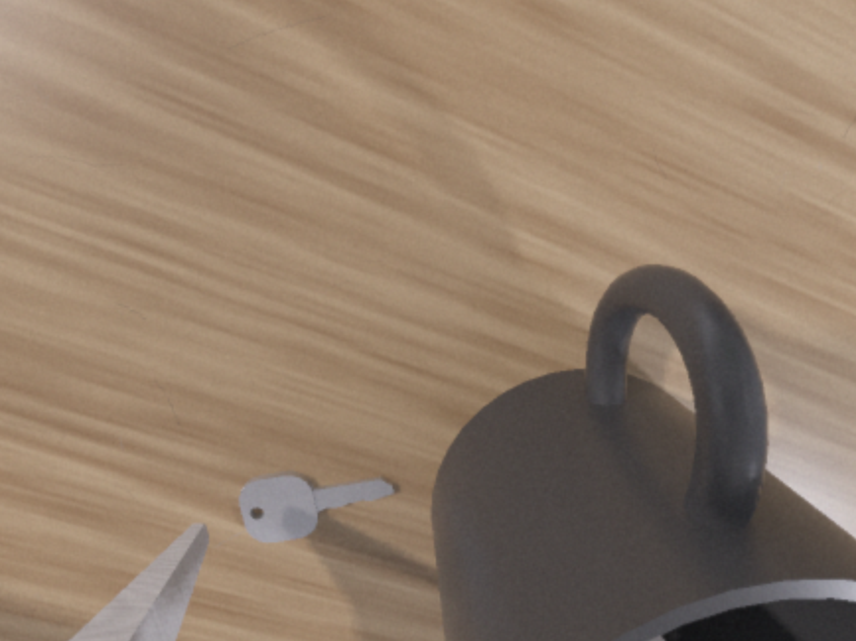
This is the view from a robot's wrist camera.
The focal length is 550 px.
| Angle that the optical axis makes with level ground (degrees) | 76° |
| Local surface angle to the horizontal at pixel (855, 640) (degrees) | 90° |
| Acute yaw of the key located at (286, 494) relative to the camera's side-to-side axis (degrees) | 8° |
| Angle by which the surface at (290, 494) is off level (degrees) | 0° |
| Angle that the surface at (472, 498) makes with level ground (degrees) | 90° |
